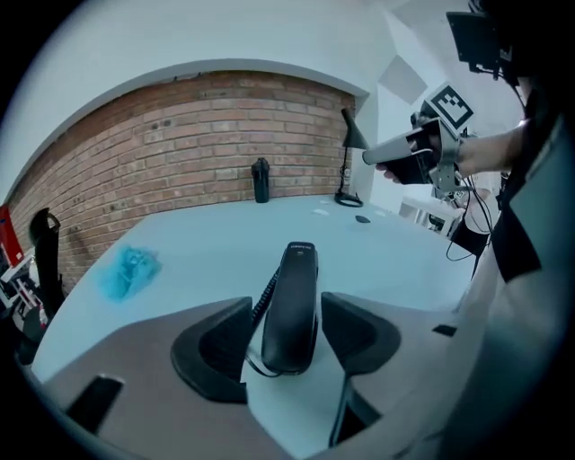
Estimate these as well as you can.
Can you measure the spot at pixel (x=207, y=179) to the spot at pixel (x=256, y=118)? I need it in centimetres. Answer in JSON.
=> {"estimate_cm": 38.6}
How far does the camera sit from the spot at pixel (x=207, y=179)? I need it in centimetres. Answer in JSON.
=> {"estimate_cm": 59.6}
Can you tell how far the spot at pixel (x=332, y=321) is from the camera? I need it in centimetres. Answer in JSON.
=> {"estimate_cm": 7.5}
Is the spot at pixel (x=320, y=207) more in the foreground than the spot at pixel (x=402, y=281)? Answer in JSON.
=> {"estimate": false}
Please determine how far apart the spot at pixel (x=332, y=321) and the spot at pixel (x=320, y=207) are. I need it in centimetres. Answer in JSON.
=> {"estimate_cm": 57.1}
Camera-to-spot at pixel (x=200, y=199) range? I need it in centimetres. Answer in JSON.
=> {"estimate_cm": 62.3}
